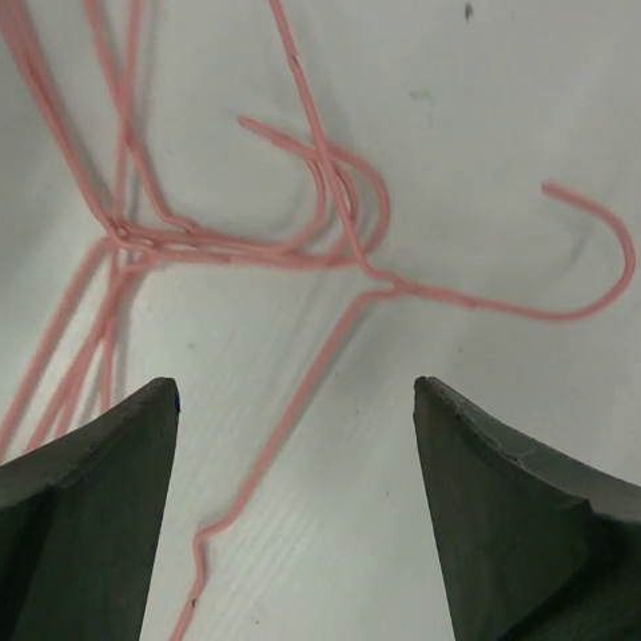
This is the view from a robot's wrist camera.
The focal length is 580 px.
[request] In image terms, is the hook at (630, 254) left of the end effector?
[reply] No.
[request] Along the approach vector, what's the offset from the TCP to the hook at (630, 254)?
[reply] 117 mm.
